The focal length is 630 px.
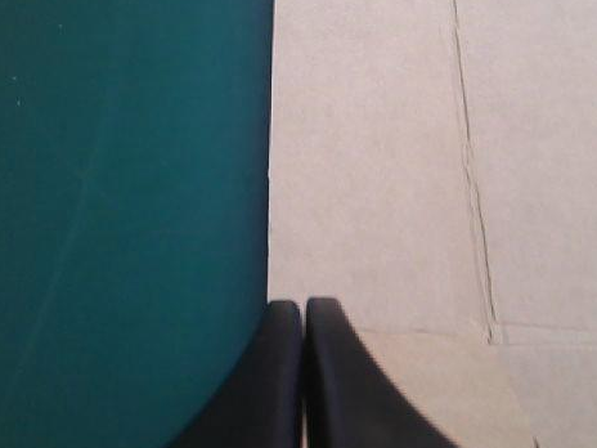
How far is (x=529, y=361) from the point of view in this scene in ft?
0.90

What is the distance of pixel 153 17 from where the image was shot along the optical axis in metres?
0.34

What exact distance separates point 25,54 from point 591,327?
0.30 metres

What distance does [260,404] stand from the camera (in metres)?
0.08

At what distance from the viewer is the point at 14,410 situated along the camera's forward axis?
0.27 m

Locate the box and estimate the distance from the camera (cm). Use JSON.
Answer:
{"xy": [510, 133], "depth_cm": 31.0}

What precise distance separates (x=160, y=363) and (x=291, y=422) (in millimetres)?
209

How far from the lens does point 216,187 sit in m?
0.30

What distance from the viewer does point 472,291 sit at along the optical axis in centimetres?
28.3

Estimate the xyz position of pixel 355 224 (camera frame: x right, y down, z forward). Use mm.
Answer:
(26, 0, 295)

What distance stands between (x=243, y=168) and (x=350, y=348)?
21.9 centimetres

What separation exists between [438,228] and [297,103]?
0.09 meters

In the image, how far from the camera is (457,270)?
0.941 feet

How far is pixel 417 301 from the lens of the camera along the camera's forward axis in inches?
11.12

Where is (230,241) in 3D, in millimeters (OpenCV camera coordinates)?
(-31, 8, 296)
